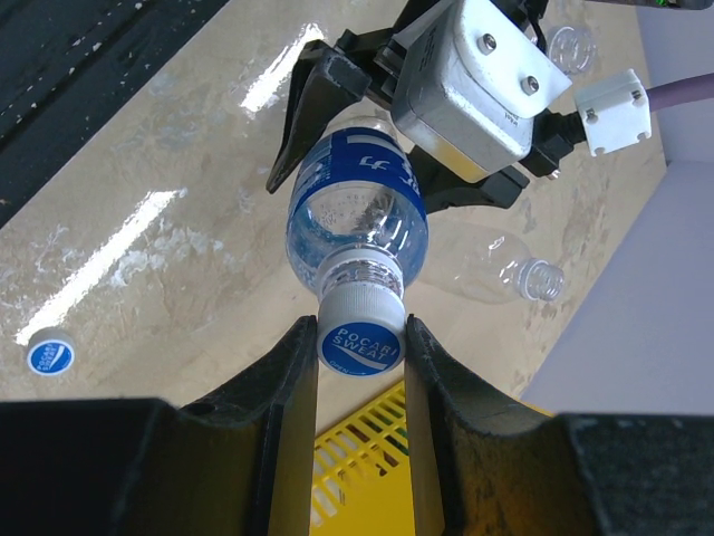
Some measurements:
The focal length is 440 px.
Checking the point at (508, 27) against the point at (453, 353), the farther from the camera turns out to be the point at (453, 353).
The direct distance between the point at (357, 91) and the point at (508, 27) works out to 6.3 cm.
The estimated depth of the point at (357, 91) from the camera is 17.7 cm.
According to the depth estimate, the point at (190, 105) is 34.4 cm from the camera.
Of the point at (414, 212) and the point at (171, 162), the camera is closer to the point at (414, 212).
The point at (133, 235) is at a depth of 34.5 cm.
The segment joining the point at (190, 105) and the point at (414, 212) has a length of 25.5 cm.
